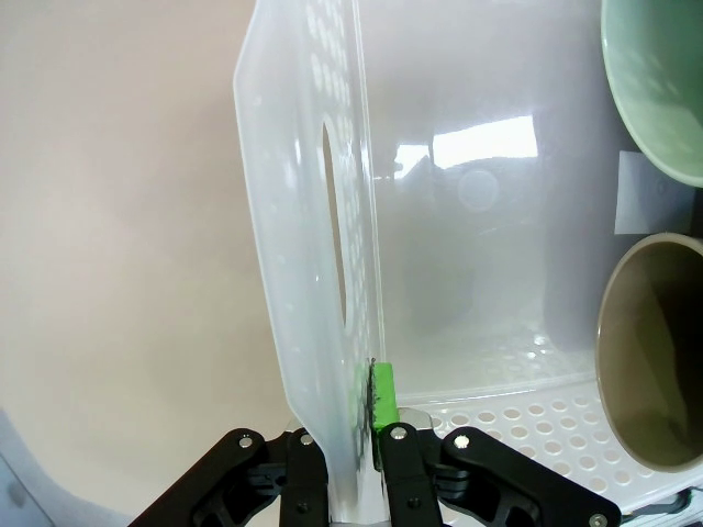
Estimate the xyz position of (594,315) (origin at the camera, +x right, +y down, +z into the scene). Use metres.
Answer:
(0.134, 0.025, 0.189)

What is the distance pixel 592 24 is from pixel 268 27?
0.164 m

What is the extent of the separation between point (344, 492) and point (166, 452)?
8.15 inches

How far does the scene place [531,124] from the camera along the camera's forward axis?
0.519ft

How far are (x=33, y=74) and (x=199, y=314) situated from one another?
0.566ft

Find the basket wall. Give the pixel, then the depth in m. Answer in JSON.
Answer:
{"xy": [308, 220], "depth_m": 0.075}

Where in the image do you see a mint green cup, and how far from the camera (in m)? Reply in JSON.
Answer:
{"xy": [660, 77], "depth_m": 0.134}

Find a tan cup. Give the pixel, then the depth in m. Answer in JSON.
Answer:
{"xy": [654, 350], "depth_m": 0.160}

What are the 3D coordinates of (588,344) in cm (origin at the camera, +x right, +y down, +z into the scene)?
(13.4, 4.2, 19.5)

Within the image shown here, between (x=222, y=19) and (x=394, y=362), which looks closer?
(x=222, y=19)

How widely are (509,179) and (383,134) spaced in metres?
0.060

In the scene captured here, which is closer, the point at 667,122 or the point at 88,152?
the point at 667,122

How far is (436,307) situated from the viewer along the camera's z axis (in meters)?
0.192

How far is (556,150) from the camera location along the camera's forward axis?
162 mm

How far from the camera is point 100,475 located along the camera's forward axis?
27.5 centimetres

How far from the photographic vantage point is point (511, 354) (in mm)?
199

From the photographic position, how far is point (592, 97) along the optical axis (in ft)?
0.495

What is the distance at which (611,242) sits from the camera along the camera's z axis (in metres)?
0.175

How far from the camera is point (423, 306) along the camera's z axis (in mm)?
192
